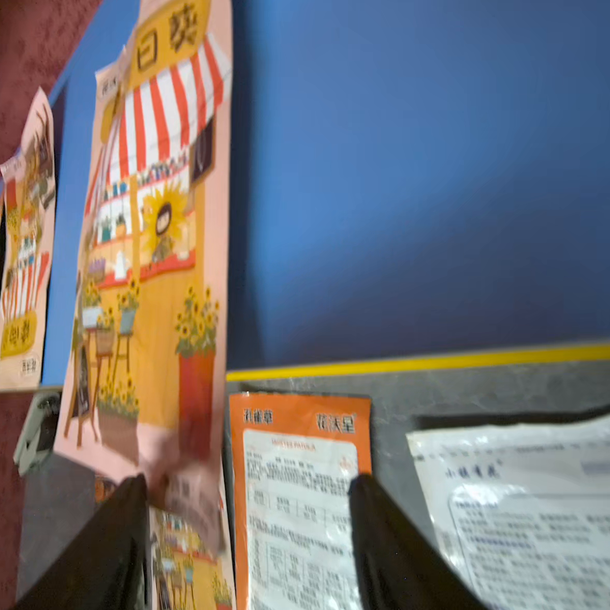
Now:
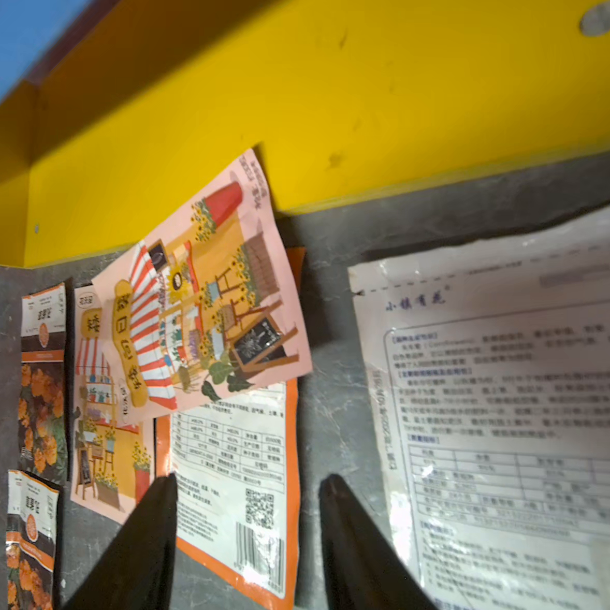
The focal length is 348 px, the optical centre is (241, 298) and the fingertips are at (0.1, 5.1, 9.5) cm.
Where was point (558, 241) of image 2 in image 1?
[594, 432]
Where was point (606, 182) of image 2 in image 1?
out of view
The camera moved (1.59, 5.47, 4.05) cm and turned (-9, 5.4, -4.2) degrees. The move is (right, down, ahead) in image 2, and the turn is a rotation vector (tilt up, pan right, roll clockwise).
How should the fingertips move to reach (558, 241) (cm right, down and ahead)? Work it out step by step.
Same point in image 1: (594, 432)
Lens distortion: small, but non-square pixels can throw off triangulation
Depth ≈ 11.7 cm
Right of the camera = (x - centre x) × depth / focal length = (558 - 241) × 11.7 / 348 = 10.7 cm
Down from the camera = (y - centre y) × depth / focal length = (241 - 298) × 11.7 / 348 = -1.9 cm
Offset = (right, down, depth) - fingertips = (10.7, -1.9, 11.7) - (0.1, 5.1, 9.5) = (10.6, -7.0, 2.2) cm
Would the fingertips close on that exact spot? no
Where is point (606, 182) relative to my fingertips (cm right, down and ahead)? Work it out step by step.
Same point in image 1: out of view, so can't triangulate
Depth ≈ 11.3 cm
Right of the camera ≈ 11.9 cm
Down from the camera ≈ -3.5 cm
Offset = (right, down, depth) - fingertips = (11.9, -3.5, 11.3) - (0.1, 5.1, 9.5) = (11.8, -8.6, 1.8) cm
Would the fingertips close on that exact spot? no
